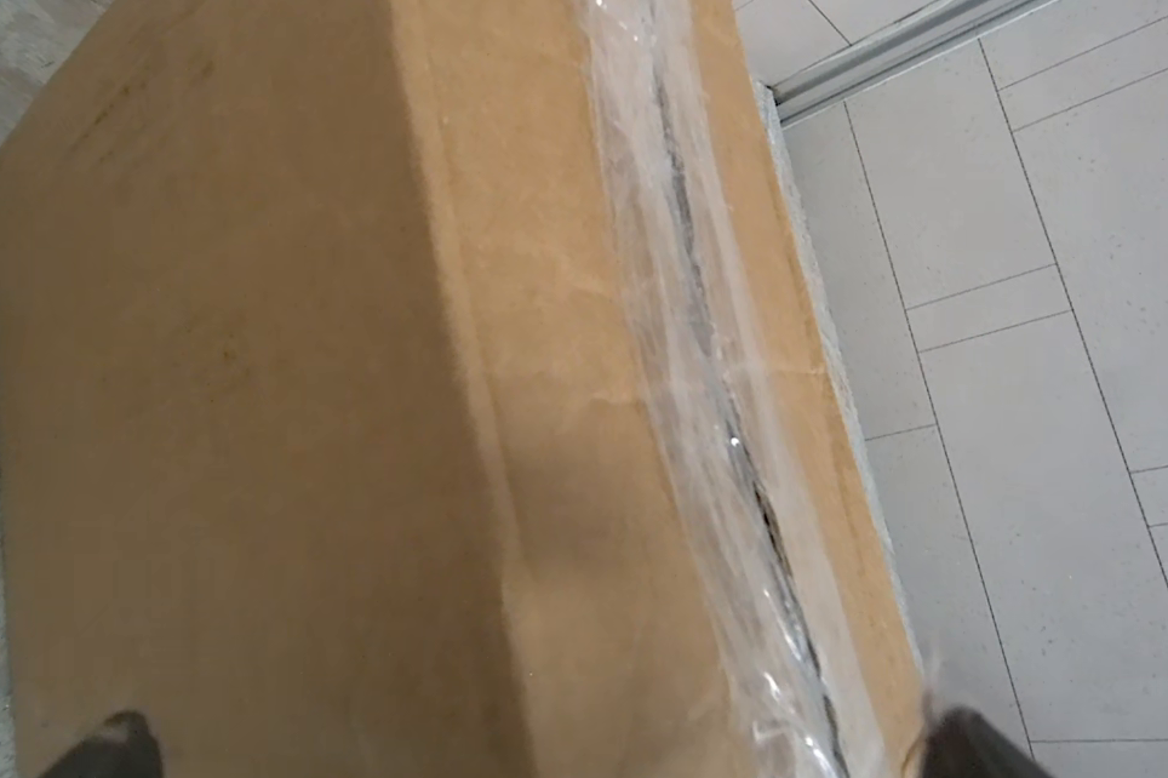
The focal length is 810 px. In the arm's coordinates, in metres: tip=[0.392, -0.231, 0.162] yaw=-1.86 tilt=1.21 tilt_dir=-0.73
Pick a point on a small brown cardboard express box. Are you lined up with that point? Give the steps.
Small brown cardboard express box: pixel (348, 545)
Going straight down, the gripper lands at: (506, 760)
Offset right in the image ~ -0.012 m
Offset up in the image ~ 0.025 m
Image right, in the arm's axes = (cos(yaw), sin(yaw)) = (cos(-1.86), sin(-1.86)) = (-0.285, -0.958)
Image up, in the arm's axes = (-sin(yaw), cos(yaw)) = (0.958, -0.285)
Move = offset right * image right + offset up * image up = -0.012 * (-0.285, -0.958) + 0.025 * (0.958, -0.285) = (0.027, 0.004) m
Target = tip + move = (0.392, -0.231) + (0.027, 0.004) = (0.419, -0.227) m
Distance to move = sqrt(0.027**2 + 0.004**2) = 0.027 m
Lined up (within 0.02 m)? 0.027 >= 0.02, so no
